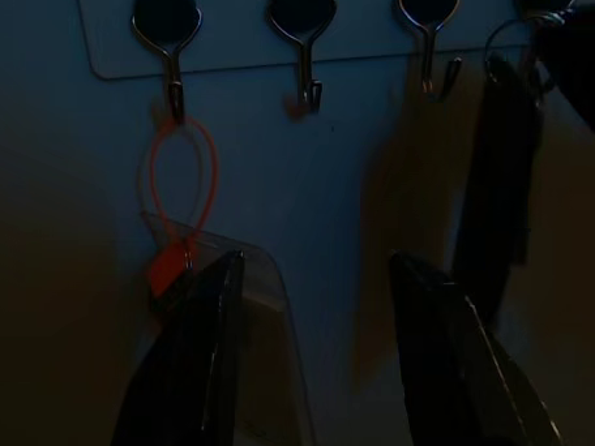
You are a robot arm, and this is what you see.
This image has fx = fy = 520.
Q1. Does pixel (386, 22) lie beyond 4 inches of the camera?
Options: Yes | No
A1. Yes

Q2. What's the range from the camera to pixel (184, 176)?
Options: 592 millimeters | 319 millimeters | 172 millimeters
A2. 172 millimeters

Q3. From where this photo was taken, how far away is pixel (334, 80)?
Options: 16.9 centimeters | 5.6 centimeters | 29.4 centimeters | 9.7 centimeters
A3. 16.9 centimeters

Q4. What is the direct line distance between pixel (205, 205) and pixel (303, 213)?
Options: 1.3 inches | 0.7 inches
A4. 1.3 inches

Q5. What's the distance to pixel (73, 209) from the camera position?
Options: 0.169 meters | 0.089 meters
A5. 0.169 meters

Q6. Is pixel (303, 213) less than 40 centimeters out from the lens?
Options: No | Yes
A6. Yes

